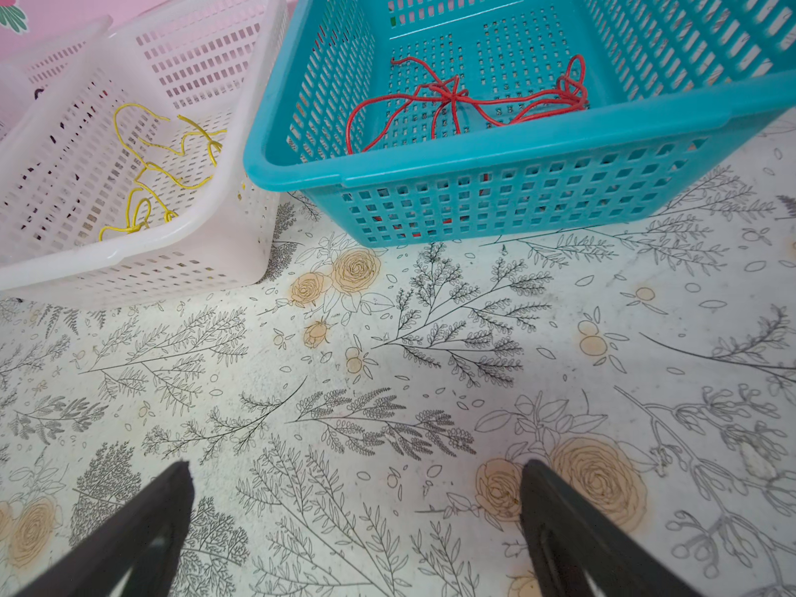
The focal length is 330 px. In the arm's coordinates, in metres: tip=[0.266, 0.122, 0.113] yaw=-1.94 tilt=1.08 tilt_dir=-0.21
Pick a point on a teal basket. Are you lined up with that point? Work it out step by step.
Teal basket: pixel (698, 69)
Going straight down, the gripper lands at: (409, 502)
Offset right in the picture ~ 0.186 m
Offset up in the picture ~ 0.182 m
Picture right, in the arm's axes = (cos(yaw), sin(yaw)) = (cos(-1.94), sin(-1.94)) = (-0.361, -0.933)
Picture up, in the arm's axes = (-sin(yaw), cos(yaw)) = (0.933, -0.361)
Move = offset right * picture right + offset up * picture up = 0.186 * (-0.361, -0.933) + 0.182 * (0.933, -0.361) = (0.103, -0.239) m
Target = tip + move = (0.266, 0.122) + (0.103, -0.239) = (0.369, -0.117) m
Distance to move = sqrt(0.103**2 + (-0.239)**2) = 0.260 m
Lined up (within 0.02 m)? 0.260 >= 0.02, so no
